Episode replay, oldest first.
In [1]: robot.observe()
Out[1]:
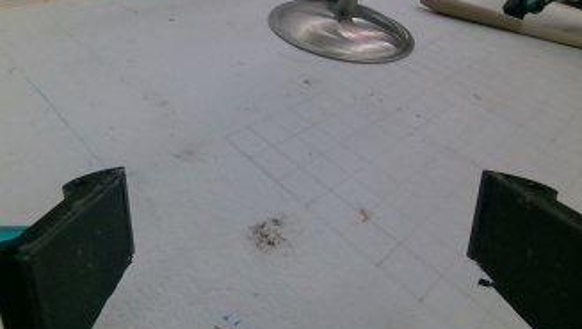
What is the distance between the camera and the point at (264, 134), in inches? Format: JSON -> {"answer_in": 10.0}
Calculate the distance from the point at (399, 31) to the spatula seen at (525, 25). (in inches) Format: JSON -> {"answer_in": 7.2}
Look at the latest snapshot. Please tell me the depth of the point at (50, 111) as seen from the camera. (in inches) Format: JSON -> {"answer_in": 9.3}
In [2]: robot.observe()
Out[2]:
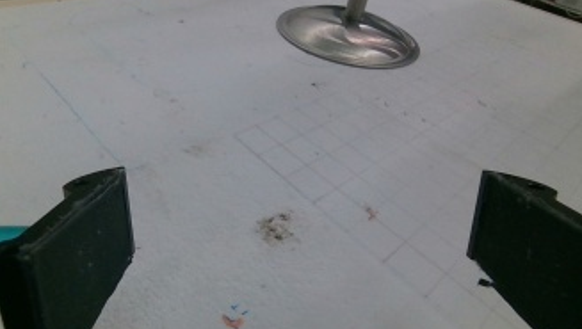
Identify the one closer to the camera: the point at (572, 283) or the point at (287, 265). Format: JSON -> {"answer": "point at (572, 283)"}
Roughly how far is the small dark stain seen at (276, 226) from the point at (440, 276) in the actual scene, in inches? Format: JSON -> {"answer_in": 3.3}
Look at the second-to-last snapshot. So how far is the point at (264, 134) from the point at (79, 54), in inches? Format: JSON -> {"answer_in": 6.6}
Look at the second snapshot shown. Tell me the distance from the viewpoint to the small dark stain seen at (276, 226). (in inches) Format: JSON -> {"answer_in": 7.8}
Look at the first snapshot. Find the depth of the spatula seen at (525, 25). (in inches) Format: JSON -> {"answer_in": 19.0}
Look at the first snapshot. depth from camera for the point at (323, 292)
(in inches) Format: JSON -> {"answer_in": 6.9}
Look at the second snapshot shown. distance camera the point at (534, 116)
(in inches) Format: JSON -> {"answer_in": 13.7}
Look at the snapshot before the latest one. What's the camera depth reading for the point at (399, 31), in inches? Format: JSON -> {"answer_in": 16.3}
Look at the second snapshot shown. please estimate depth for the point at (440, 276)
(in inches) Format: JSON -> {"answer_in": 7.6}
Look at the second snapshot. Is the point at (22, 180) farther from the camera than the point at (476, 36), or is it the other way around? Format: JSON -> {"answer": "point at (476, 36)"}
